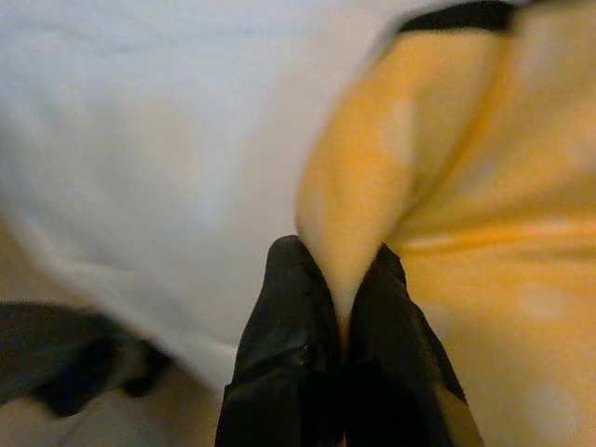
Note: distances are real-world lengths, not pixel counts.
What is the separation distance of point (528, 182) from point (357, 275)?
0.049 m

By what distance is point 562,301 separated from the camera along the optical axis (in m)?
0.089

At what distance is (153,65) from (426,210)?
0.115 meters

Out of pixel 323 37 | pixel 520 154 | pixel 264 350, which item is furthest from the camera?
pixel 323 37

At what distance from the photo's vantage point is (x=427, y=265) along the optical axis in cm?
9.3

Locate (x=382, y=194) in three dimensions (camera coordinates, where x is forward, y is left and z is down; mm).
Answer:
(74, -16, -5)

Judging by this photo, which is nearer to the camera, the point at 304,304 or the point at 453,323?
the point at 304,304

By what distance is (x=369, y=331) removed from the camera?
0.062 m

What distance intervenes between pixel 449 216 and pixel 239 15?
0.352ft

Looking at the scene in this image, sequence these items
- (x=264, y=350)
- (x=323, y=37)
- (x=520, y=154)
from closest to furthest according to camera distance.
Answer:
(x=264, y=350)
(x=520, y=154)
(x=323, y=37)

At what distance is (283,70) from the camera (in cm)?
12.9

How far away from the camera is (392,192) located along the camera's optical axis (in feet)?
0.245

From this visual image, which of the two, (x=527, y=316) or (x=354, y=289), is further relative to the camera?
(x=527, y=316)

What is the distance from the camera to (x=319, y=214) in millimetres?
75

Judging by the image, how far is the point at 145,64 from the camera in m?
0.143

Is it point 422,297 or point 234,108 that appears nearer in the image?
point 422,297

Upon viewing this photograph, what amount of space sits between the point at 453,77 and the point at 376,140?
0.022m

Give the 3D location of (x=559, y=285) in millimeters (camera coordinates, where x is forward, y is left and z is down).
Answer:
(90, -61, 15)

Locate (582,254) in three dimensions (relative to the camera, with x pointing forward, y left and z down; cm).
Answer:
(9.0, -6.7, 0.8)

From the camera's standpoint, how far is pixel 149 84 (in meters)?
0.142

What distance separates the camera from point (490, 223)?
0.091 metres
